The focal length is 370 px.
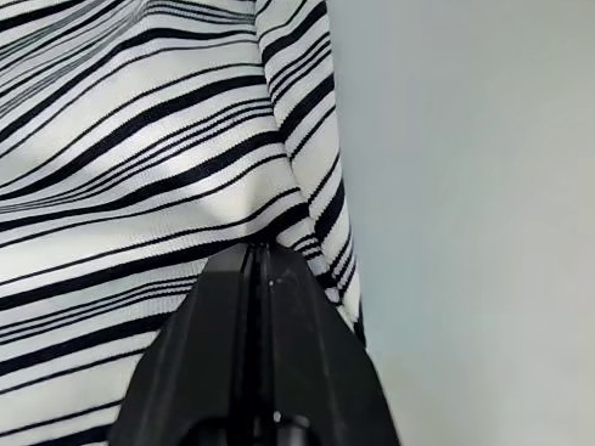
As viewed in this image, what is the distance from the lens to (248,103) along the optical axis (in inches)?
4.20

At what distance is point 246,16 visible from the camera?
0.121m

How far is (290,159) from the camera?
101mm

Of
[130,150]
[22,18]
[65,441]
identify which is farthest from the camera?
[22,18]

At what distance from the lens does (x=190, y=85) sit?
4.23 inches

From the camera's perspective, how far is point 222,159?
0.330 ft

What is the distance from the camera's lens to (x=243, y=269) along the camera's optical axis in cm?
7.7

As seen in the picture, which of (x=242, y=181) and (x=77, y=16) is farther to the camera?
(x=77, y=16)

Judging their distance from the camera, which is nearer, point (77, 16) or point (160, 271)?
point (160, 271)

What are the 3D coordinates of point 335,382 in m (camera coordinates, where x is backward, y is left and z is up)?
(-0.057, -0.006, -0.025)

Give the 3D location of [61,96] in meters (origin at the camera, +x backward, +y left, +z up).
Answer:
(-0.115, 0.076, 0.041)

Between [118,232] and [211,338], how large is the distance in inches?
2.11

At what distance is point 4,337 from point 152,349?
0.190 feet

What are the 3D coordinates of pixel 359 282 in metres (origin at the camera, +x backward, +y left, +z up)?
(-0.104, -0.017, -0.017)

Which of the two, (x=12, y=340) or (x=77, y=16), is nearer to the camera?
(x=12, y=340)

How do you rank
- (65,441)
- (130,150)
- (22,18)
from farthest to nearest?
(22,18), (130,150), (65,441)

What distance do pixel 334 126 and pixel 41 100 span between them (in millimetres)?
96

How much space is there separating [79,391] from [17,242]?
0.045 m

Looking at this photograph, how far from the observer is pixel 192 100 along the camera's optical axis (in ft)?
0.348

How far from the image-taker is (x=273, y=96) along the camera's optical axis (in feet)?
0.358

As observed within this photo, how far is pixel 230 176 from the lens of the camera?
0.325 feet

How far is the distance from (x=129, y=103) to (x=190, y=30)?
3.1 centimetres
